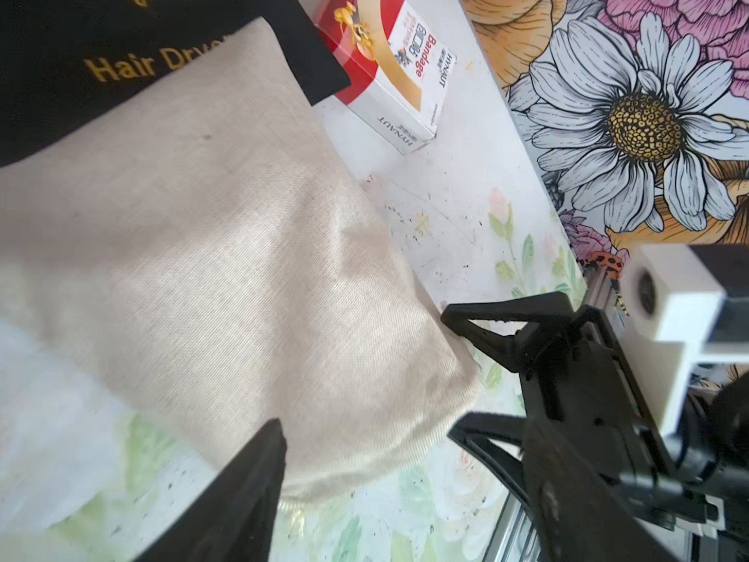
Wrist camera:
What horizontal direction, left or right, takes the beige pouch to the red bandage box at [398, 64] in this picture?
A) left
B) right
-> B
Which is it for the beige pouch to reach the red bandage box at [398, 64]: farther from the camera, or closer to it?
A) farther
B) closer
-> A
On screen, relative to the red bandage box at [398, 64], is the beige pouch up or down?
A) down
B) up
-> A
